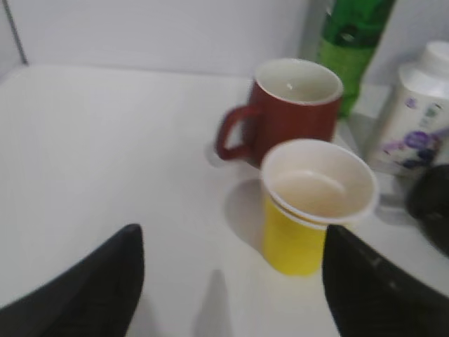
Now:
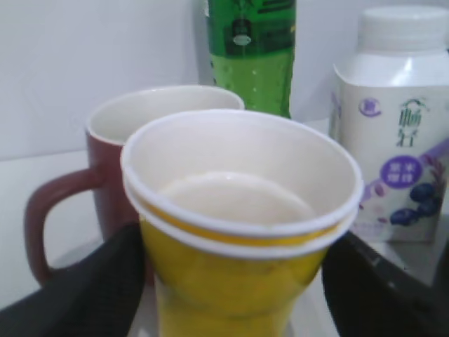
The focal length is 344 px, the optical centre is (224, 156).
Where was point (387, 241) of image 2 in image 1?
[396, 175]
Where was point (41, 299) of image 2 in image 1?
on the gripper
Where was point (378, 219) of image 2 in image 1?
[395, 161]
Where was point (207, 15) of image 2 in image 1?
[329, 14]
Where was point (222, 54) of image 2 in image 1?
[332, 41]
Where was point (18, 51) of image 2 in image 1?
out of view
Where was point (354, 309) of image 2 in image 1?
on the gripper
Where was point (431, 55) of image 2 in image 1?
out of view
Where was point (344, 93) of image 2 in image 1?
[400, 90]
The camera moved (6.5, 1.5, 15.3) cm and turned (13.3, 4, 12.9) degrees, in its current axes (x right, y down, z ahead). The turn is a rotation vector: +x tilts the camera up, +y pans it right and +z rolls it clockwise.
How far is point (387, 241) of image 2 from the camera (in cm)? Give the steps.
Match in image 1: (396, 175)
Lens distortion: small
Corrected for the turn = (396, 175) rotated by (-13.3, -4, -12.9) degrees = (380, 218)
Shift in y = 218 − 241 = -23 px
Pixels from centre = 218 − 156 = 62 px
Depth = (focal length × move down − pixels from centre × move ahead) ÷ shift = (344 × 1.5 − 62 × 15.3) ÷ (-23) = (516 − 948.6) ÷ (-23) = -432.6 ÷ (-23) = 18.8 cm
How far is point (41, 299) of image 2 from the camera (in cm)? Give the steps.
Match in image 1: it moves with the camera, so can't triangulate
Depth ≈ 7.4 cm
